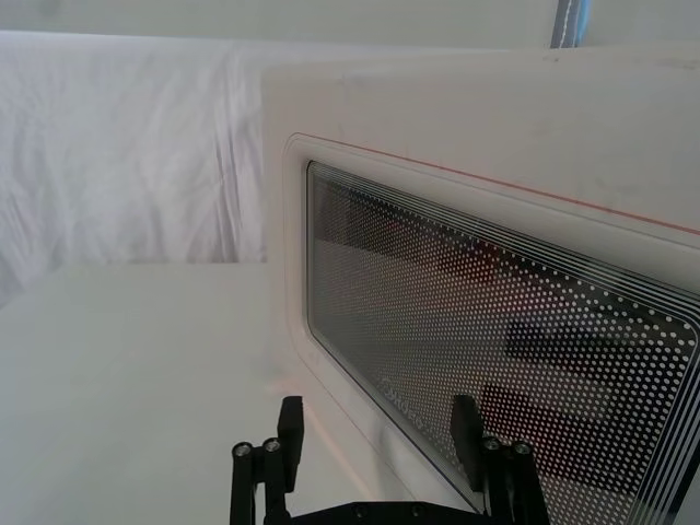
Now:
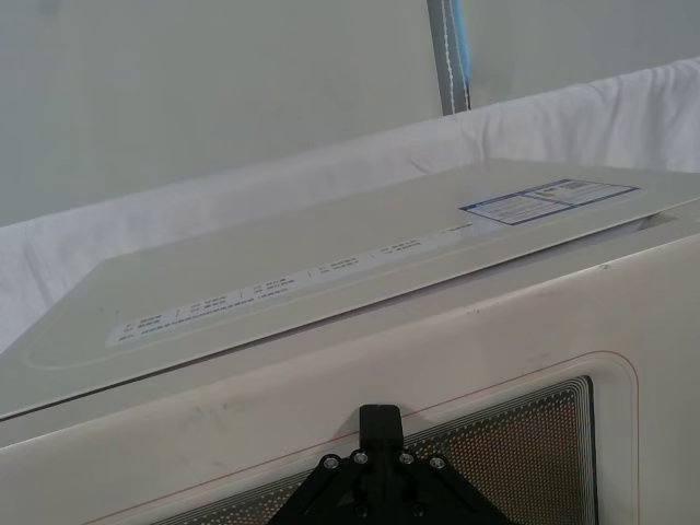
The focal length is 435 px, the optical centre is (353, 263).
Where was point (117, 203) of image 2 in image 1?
[295, 45]
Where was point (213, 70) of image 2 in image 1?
out of view
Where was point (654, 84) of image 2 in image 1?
out of view
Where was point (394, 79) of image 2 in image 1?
[515, 24]
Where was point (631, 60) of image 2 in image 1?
out of view
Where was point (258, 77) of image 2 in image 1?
out of view
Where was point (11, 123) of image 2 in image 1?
out of view
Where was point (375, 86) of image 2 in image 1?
[498, 27]
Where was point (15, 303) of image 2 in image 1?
[205, 98]
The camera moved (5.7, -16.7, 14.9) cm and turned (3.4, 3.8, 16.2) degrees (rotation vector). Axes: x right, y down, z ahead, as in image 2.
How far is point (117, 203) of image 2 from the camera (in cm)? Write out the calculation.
Same point in image 1: (295, 45)
Lens distortion: small
With the camera's turn undone = (295, 45) rotated by (-3.4, -3.8, -16.2) degrees = (213, 101)
Shift in y = 101 - 203 = -102 px
Pixels from centre = 101 - 263 = -162 px
Depth = (focal length * move down - pixels from centre * move ahead) / shift = (435 * (-16.7) - (-162) * 14.9) / (-102) = (-7264.5 - (-2413.8)) / (-102) = -4850.7 / (-102) = 47.6 cm
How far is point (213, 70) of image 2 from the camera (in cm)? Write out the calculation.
Same point in image 1: out of view, so can't triangulate
Depth by eye ~ 68.3 cm
